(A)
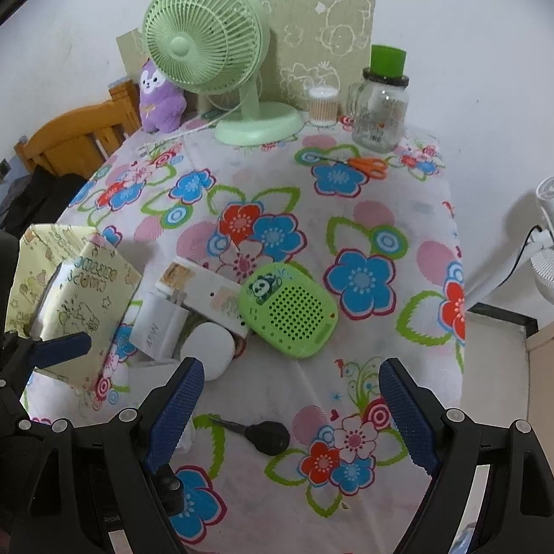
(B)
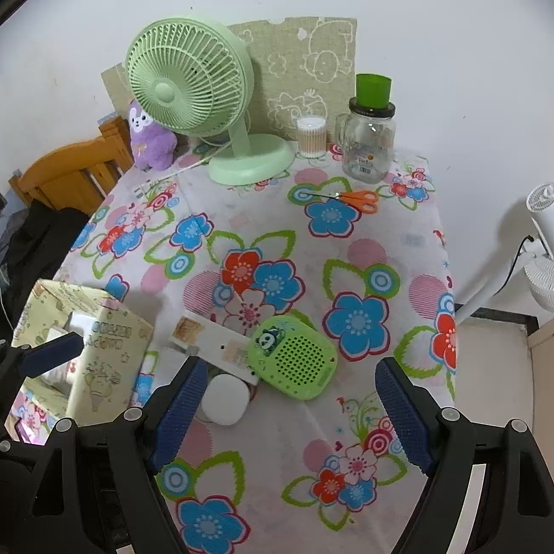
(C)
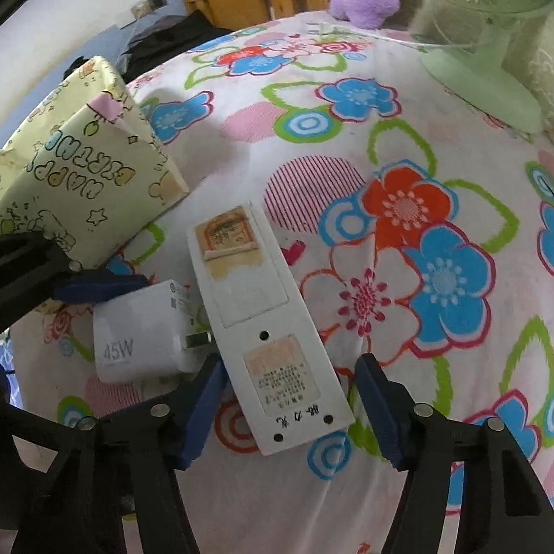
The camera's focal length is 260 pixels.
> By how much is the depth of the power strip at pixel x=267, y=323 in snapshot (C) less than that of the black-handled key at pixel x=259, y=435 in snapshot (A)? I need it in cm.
9.0cm
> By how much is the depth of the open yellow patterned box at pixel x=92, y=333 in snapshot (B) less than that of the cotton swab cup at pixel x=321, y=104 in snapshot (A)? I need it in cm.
18.0cm
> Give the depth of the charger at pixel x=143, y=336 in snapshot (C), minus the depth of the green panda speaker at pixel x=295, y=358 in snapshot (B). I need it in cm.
-15.0cm
